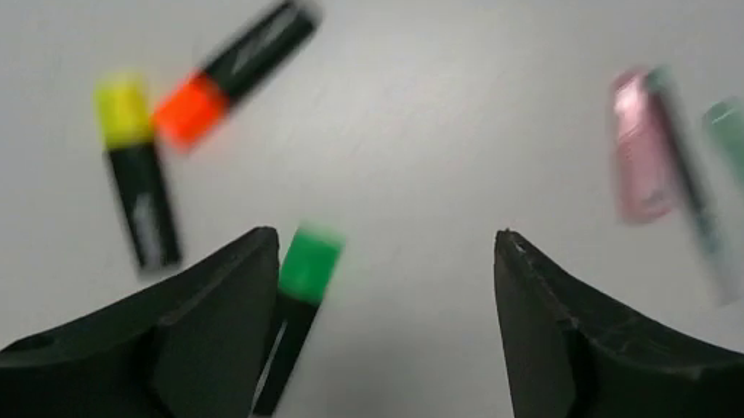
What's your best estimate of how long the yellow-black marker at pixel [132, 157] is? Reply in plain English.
Roughly 10.5 cm.
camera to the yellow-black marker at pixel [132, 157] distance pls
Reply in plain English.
I'd estimate 29.7 cm.
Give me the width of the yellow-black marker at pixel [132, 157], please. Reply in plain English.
2.3 cm wide.
